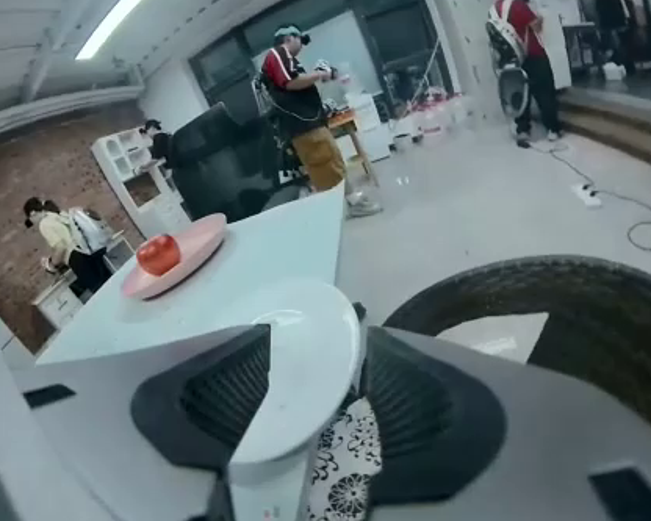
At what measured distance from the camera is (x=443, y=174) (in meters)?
1.89

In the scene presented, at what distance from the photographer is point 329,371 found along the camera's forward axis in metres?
0.15

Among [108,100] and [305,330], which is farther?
[108,100]

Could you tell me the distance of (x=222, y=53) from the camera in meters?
2.55

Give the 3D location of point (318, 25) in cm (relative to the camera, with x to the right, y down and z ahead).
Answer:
(-7.1, -312.9, 223.2)

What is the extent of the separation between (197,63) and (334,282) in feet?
14.43

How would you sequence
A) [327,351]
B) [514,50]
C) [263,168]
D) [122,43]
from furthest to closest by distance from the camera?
[122,43] → [514,50] → [263,168] → [327,351]

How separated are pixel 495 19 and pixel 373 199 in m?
1.94

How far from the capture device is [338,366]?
0.15 metres

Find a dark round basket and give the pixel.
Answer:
(625,344)

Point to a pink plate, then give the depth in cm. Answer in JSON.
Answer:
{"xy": [196, 237], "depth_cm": 50.4}

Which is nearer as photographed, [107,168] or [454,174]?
[454,174]

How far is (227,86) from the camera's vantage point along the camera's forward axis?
2.87 metres

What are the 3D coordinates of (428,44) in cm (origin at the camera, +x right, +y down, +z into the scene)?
(145.7, -285.1, 224.9)

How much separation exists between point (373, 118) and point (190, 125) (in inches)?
92.83

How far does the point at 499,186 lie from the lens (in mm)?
1435

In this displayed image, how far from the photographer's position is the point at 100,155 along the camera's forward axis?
2.17 meters

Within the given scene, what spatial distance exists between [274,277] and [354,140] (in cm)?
223.9

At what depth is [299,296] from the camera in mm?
222
